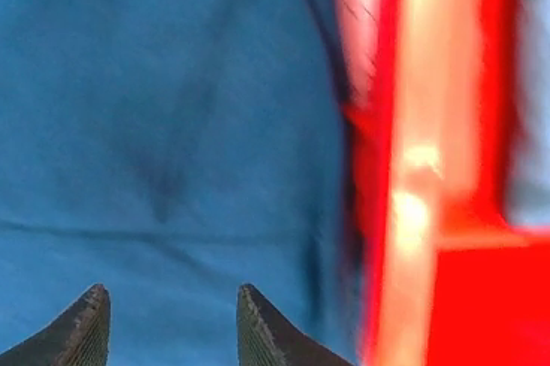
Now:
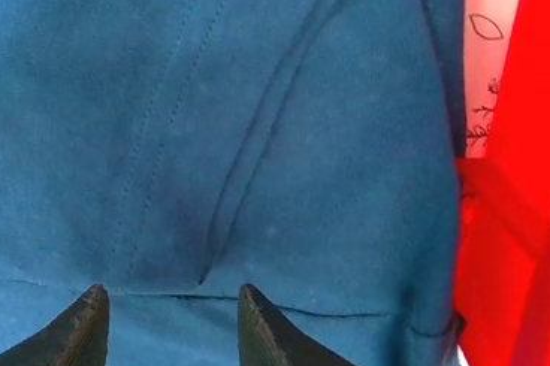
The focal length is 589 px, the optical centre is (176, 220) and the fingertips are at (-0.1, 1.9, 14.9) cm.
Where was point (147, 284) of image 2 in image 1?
[117, 224]
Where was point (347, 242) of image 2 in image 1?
[267, 176]
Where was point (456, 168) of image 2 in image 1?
[341, 113]
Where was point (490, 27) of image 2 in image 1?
[360, 9]
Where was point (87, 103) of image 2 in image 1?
[65, 76]
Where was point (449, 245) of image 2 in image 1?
[341, 174]
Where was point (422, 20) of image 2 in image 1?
[306, 4]
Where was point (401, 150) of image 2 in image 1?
[300, 100]
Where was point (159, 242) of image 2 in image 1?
[123, 187]
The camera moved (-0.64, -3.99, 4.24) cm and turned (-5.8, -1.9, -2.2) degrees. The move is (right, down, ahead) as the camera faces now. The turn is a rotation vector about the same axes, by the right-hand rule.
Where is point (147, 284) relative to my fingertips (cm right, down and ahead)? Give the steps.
Match in image 1: (117, 224)
Lens distortion: small
Corrected for the turn = (117, 224) rotated by (5.8, 1.9, 2.2) degrees = (137, 162)
Disparity in y = 162 − 284 = -122 px
Pixels from centre = 162 − 220 = -58 px
Depth = (focal length × move down − pixels from centre × move ahead) / disparity = (589 × (-3.99) − (-58) × 4.24) / (-122) = (-2350.11 − (-245.92)) / (-122) = -2104.19 / (-122) = 17.2 cm
Right of the camera = (x − centre x) × depth / focal length = (147 − 176) × 17.2 / 589 = -0.8 cm
Down from the camera = (y − centre y) × depth / focal length = (284 − 220) × 17.2 / 589 = 1.9 cm
Offset = (right, down, depth) − fingertips = (-0.8, 1.9, 17.2) − (-0.1, 1.9, 14.9) = (-0.7, 0.0, 2.3) cm
If I closed now, would that point be between the fingertips? maybe
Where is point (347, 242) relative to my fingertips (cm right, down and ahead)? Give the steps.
Match in image 1: (267, 176)
Lens distortion: small
Corrected for the turn = (267, 176) rotated by (5.8, 1.9, 2.2) degrees = (291, 119)
Disparity in y = 119 − 242 = -123 px
Pixels from centre = 119 − 220 = -101 px
Depth = (focal length × move down − pixels from centre × move ahead) / disparity = (589 × (-3.99) − (-101) × 4.24) / (-123) = (-2350.11 − (-428.24)) / (-123) = -1921.87 / (-123) = 15.6 cm
Right of the camera = (x − centre x) × depth / focal length = (347 − 176) × 15.6 / 589 = 4.5 cm
Down from the camera = (y − centre y) × depth / focal length = (242 − 220) × 15.6 / 589 = 0.6 cm
Offset = (right, down, depth) − fingertips = (4.5, 0.6, 15.6) − (-0.1, 1.9, 14.9) = (4.6, -1.3, 0.7) cm
If I closed now, would that point be between the fingertips? maybe
